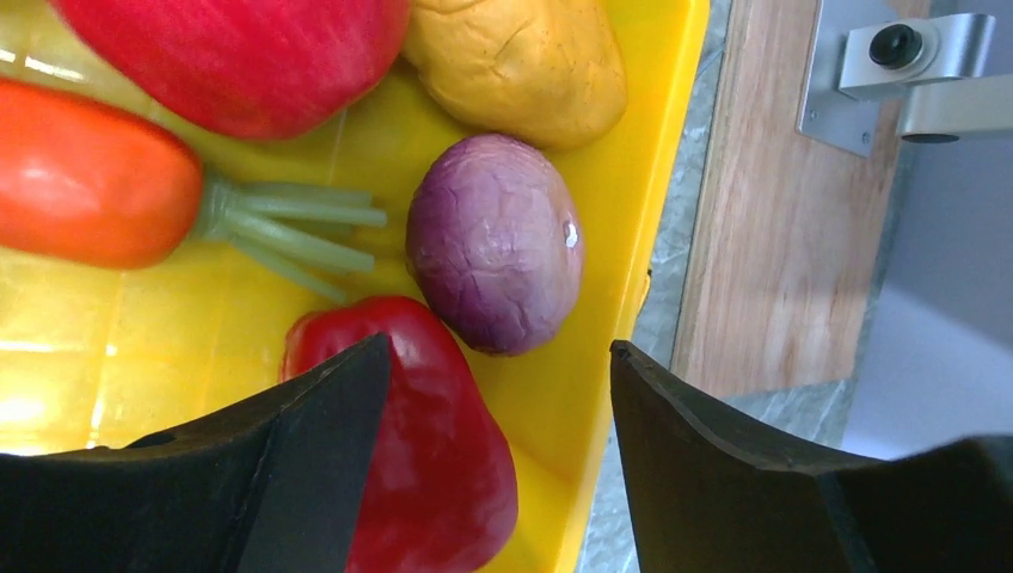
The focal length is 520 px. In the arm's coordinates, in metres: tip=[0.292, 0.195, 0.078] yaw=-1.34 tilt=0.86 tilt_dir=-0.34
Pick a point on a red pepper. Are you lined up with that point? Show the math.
Red pepper: pixel (437, 512)
Where the gripper would land, going straight down: (476, 338)
Gap right in the picture: about -0.019 m
Gap up in the picture: about -0.046 m
Picture right, in the arm's axes = (cos(yaw), sin(yaw)) = (cos(-1.34), sin(-1.34)) = (0.229, -0.973)
Picture up, in the arm's axes = (-sin(yaw), cos(yaw)) = (0.973, 0.229)
Move = gap right * picture right + gap up * picture up = -0.019 * (0.229, -0.973) + (-0.046) * (0.973, 0.229) = (-0.049, 0.008) m
Target = tip + move = (0.292, 0.195) + (-0.049, 0.008) = (0.243, 0.203) m
Length of the move = sqrt((-0.049)^2 + 0.008^2) = 0.050 m
Lined up (within 0.02 m)? 0.050 >= 0.02, so no
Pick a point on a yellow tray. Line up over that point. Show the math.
Yellow tray: pixel (135, 349)
Where the gripper would land, going straight down: (476, 338)
Gap right in the picture: about -0.091 m
Gap up in the picture: about -0.003 m
Picture right, in the arm's axes = (cos(yaw), sin(yaw)) = (cos(-1.34), sin(-1.34)) = (0.229, -0.973)
Picture up, in the arm's axes = (-sin(yaw), cos(yaw)) = (0.973, 0.229)
Move = gap right * picture right + gap up * picture up = -0.091 * (0.229, -0.973) + (-0.003) * (0.973, 0.229) = (-0.024, 0.088) m
Target = tip + move = (0.292, 0.195) + (-0.024, 0.088) = (0.268, 0.283) m
Length of the move = sqrt((-0.024)^2 + 0.088^2) = 0.091 m
Lined up before moving (within 0.02 m)? 0.091 >= 0.02, so no
